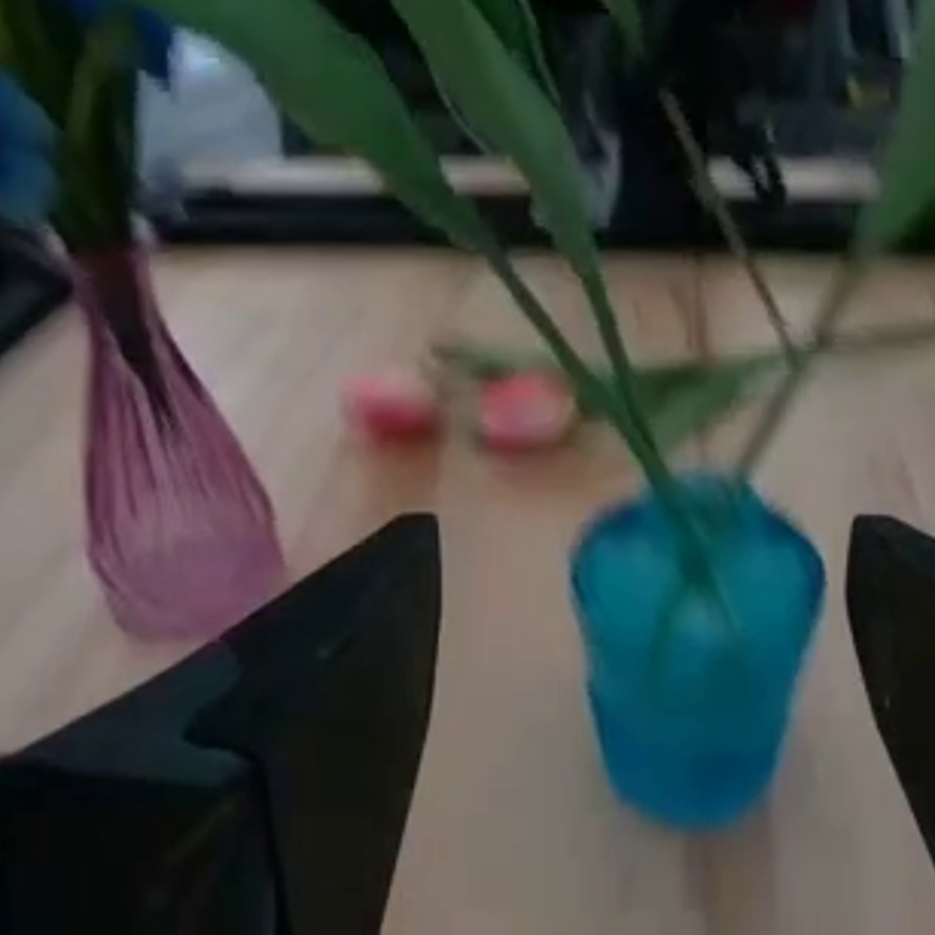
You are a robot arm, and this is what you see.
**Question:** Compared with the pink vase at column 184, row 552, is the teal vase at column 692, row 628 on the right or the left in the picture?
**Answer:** right

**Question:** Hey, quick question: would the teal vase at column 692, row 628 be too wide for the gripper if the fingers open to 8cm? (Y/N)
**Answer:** N

